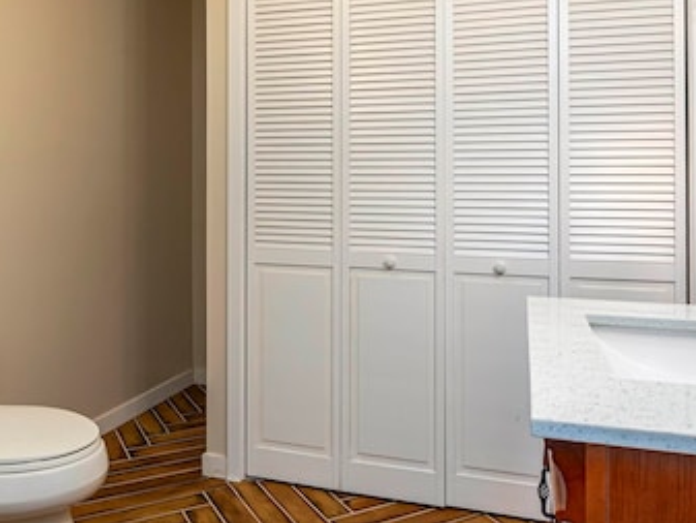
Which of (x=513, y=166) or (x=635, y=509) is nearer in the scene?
(x=635, y=509)

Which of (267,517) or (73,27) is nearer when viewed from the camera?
(267,517)

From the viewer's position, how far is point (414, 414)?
2563 millimetres

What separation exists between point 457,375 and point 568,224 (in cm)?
62

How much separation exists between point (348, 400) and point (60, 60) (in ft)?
5.76

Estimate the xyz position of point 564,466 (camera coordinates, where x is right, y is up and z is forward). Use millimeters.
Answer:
(237, -228, 820)

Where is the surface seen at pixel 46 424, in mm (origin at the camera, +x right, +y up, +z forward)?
(-827, -448, 1852)

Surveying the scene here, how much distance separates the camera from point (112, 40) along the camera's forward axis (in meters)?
3.14

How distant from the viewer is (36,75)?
2.62 metres

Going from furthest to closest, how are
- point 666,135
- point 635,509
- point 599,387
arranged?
point 666,135, point 599,387, point 635,509

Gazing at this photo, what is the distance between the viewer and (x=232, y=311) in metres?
2.68

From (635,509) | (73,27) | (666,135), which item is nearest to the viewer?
(635,509)

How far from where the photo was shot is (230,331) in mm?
2689

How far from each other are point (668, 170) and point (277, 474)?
1692 millimetres

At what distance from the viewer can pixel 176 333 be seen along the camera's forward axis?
3.83 metres

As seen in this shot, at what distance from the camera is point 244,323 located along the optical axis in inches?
106

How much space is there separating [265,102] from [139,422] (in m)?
1.67

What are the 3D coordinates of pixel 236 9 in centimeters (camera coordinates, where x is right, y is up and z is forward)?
(-42, 94, 266)

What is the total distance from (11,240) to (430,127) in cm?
156

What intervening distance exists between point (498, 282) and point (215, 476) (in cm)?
129

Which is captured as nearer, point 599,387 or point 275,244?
point 599,387

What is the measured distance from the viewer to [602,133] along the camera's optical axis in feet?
7.90

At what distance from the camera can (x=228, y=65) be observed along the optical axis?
2659mm
